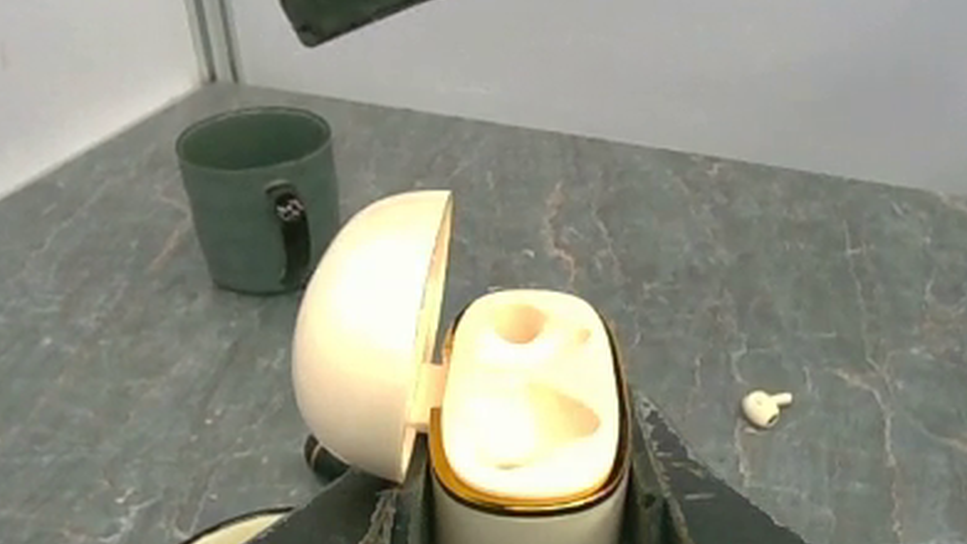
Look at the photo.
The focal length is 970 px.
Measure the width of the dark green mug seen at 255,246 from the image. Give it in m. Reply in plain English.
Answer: The dark green mug seen at 255,246 measures 0.081 m across.
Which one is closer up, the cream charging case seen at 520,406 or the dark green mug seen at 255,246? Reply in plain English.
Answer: In the comparison between the cream charging case seen at 520,406 and the dark green mug seen at 255,246, the closer to the camera is the cream charging case.
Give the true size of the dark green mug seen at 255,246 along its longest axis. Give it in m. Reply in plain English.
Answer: The span of the dark green mug seen at 255,246 along its longest direction is 0.116 m.
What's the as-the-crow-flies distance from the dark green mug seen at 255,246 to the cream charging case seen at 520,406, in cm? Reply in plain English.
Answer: A straight line from the dark green mug seen at 255,246 to the cream charging case seen at 520,406 would be 47.9 cm long.
